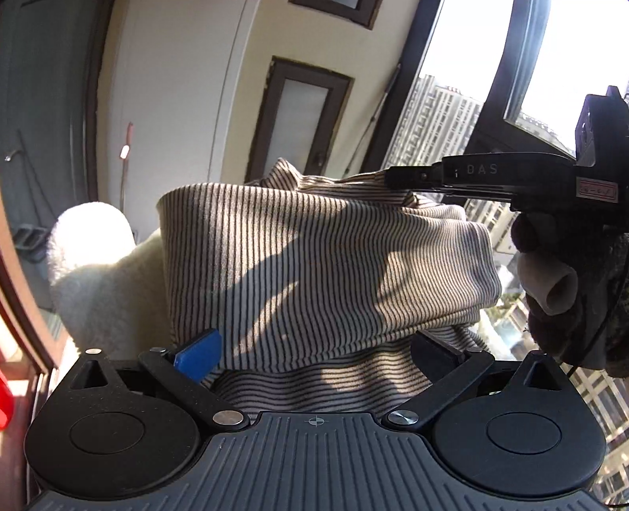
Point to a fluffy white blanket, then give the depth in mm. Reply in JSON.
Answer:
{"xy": [99, 267], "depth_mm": 200}

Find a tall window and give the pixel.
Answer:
(453, 117)

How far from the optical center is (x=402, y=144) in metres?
1.468

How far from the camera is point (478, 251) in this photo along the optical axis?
0.751 ft

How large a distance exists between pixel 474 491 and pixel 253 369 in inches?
5.26

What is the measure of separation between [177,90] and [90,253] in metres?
1.281

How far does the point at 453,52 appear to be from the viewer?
106.4 cm

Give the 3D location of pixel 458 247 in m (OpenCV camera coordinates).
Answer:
(0.115, -0.007, 0.220)

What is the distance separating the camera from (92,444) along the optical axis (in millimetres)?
40

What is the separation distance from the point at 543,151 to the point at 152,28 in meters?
1.597

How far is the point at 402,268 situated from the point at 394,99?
152.1 cm

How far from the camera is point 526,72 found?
2.236ft

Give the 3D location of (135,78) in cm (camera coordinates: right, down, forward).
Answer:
(-82.9, -82.4, 100.6)

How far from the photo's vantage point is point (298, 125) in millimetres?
1461

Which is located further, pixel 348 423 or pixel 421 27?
pixel 421 27

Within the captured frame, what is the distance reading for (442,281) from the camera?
20.2 centimetres

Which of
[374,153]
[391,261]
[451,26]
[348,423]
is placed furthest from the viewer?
[374,153]

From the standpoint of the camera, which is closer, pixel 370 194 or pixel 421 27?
pixel 370 194

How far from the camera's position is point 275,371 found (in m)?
0.153
